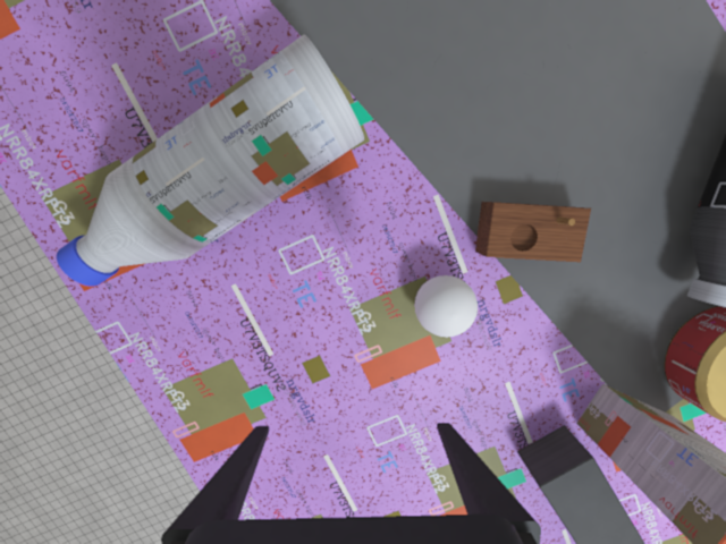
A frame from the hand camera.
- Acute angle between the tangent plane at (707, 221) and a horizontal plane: 88°
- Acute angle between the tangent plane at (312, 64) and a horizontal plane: 17°
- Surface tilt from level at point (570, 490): 0°
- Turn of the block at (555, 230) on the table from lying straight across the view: 3°
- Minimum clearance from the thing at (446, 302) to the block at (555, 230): 2.2 cm
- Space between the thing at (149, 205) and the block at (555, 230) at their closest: 9.3 cm
